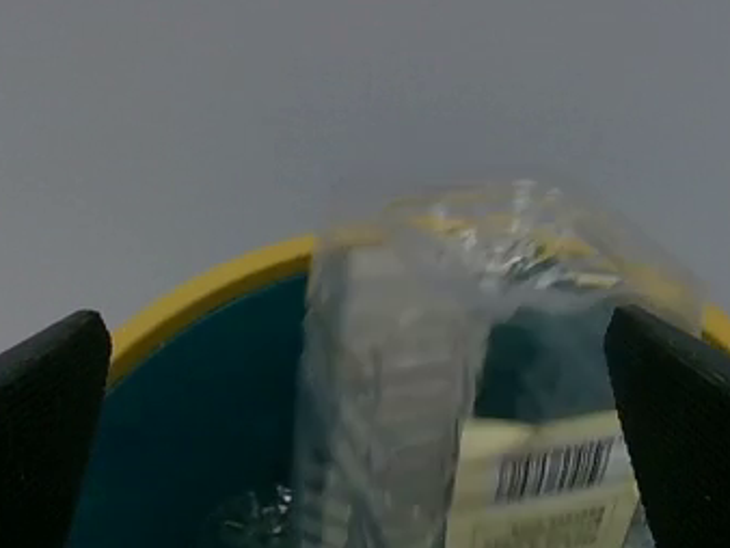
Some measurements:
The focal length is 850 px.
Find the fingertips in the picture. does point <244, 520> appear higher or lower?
Lower.
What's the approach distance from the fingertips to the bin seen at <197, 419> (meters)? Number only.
0.044
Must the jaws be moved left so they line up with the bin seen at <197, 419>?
Yes.
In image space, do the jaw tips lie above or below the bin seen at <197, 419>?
Above.
